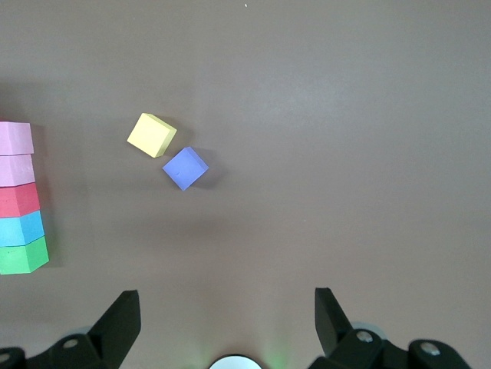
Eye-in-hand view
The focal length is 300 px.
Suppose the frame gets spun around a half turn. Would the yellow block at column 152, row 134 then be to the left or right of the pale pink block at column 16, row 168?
left
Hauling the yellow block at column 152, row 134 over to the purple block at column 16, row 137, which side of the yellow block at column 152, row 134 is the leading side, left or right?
left
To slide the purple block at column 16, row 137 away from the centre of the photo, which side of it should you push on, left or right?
right
